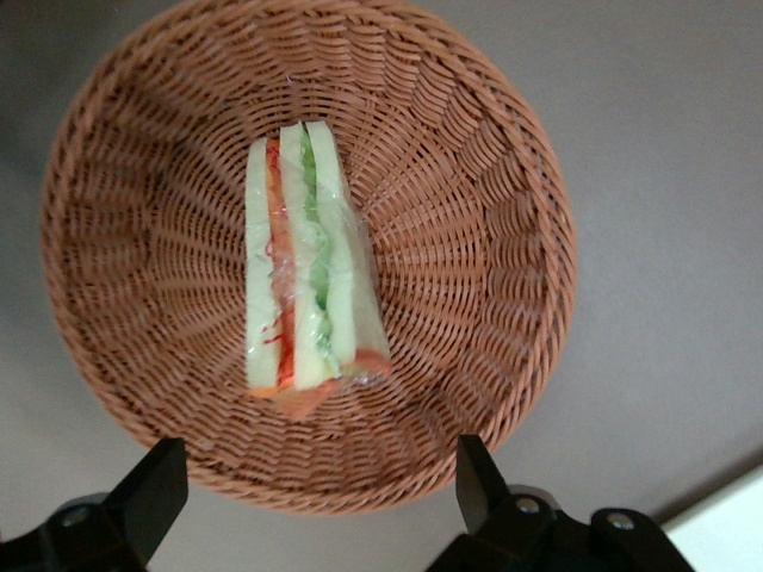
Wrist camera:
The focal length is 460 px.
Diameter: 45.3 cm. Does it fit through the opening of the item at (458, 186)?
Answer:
no
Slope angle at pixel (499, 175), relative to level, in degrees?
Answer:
61 degrees
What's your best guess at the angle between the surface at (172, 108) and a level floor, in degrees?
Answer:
56 degrees
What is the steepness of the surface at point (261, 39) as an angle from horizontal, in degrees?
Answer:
54 degrees
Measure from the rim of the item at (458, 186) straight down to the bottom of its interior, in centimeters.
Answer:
4.3 cm
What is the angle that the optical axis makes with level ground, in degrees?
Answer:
76 degrees
